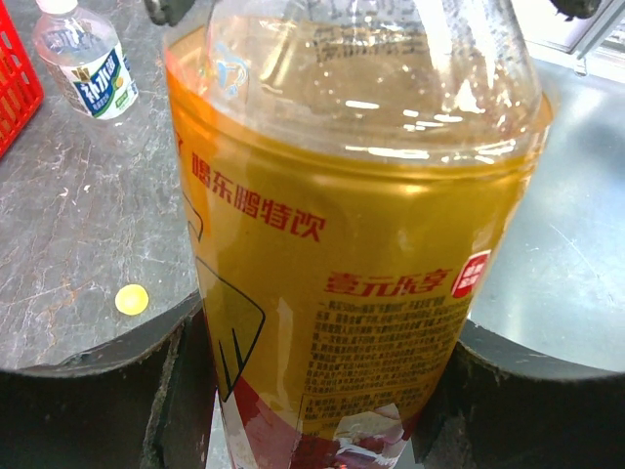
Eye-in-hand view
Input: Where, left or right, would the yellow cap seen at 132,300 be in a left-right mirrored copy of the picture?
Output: Right.
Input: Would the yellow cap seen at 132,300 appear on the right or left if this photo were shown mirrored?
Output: Right.
